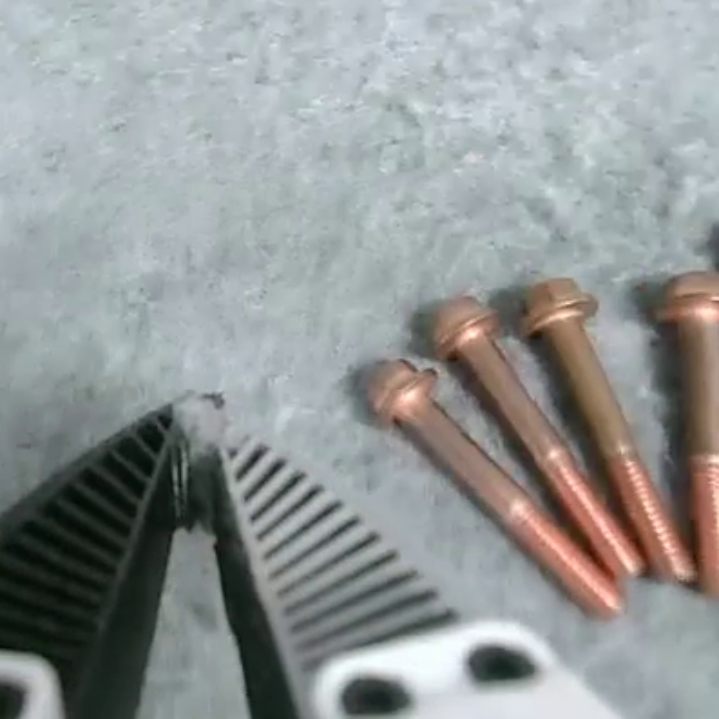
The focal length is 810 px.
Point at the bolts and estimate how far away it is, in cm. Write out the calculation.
Location: (605, 431)
Edges: (547, 281), (657, 574)
Apparent size = sqrt((657 - 547)^2 + (574 - 281)^2) = 313 px
True size ≈ 7.1 cm
Distance = focal length * true size / apparent size = 810 * 7.1 / 313 = 18.4 cm
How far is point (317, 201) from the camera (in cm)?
25.3
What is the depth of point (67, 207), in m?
0.283
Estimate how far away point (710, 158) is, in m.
0.222
